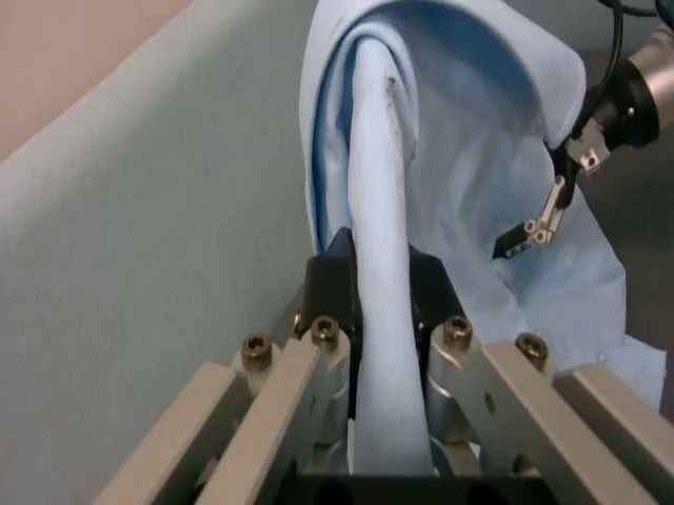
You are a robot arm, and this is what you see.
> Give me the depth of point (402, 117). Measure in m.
0.141 m
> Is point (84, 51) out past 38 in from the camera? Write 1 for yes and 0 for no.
0
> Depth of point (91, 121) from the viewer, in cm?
41.5 cm
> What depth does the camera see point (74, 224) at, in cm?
40.4 cm
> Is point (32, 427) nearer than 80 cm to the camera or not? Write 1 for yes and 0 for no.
1
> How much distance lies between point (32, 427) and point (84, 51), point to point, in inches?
14.8 in
